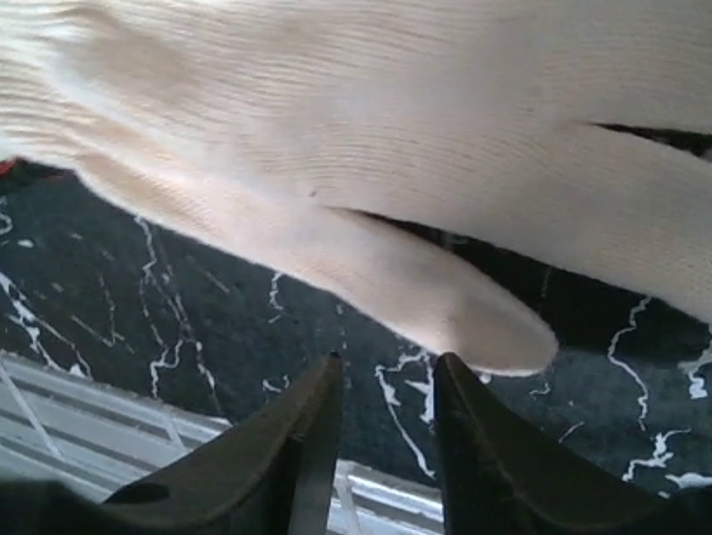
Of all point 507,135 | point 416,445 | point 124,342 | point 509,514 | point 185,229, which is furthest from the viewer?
point 124,342

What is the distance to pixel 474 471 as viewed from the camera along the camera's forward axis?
8.4 centimetres

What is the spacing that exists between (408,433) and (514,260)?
0.073m

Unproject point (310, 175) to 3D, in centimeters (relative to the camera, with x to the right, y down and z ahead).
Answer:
(-0.8, -1.8, 13.2)

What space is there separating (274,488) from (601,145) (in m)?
0.074

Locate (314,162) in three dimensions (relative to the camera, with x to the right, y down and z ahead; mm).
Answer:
(-8, -20, 129)

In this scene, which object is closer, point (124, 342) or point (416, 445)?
point (416, 445)

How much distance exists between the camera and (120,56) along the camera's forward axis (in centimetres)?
13.2

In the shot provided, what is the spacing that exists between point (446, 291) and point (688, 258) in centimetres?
4.9

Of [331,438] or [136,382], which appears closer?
[331,438]

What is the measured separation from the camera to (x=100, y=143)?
0.148 meters

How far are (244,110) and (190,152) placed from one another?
0.055ft

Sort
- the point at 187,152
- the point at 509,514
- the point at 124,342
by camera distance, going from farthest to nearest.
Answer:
1. the point at 124,342
2. the point at 187,152
3. the point at 509,514

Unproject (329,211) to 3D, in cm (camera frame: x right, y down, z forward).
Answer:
(-0.5, -1.1, 13.9)

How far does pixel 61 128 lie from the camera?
5.83 inches

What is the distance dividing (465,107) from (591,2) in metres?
0.026

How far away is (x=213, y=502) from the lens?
0.070 m

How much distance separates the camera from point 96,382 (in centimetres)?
26.1

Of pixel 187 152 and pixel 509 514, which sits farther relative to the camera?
pixel 187 152

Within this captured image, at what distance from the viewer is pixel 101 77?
135mm

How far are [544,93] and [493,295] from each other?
0.149 ft

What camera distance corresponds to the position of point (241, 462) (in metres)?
0.085

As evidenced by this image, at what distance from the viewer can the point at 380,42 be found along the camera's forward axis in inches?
4.42
